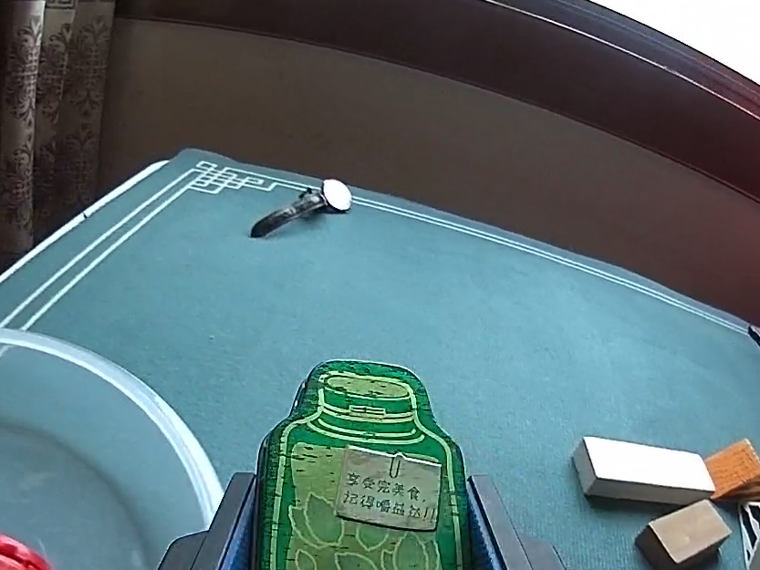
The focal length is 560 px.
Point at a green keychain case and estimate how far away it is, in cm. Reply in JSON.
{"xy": [359, 568], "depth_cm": 9.5}
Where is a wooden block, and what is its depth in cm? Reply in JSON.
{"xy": [688, 535], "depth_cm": 24.1}
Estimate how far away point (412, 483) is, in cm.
10.7
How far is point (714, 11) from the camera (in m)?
0.64
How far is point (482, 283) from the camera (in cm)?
44.8
